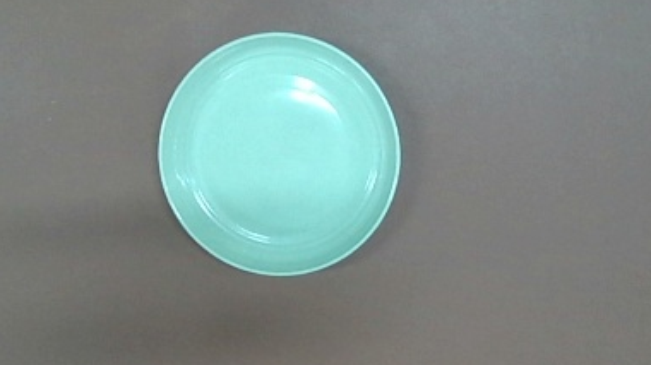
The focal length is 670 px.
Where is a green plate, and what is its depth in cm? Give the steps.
Location: (281, 155)
Endpoints: (158, 155), (401, 155)
Size in pixels = 401 - 158 = 243 px
Physical size ≈ 19.9 cm
Distance from the camera = focal length * physical size / size in pixels = 670 * 19.9 / 243 = 54.9 cm
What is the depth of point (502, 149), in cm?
56.1
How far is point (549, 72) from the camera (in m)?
0.546
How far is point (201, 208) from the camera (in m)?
0.565
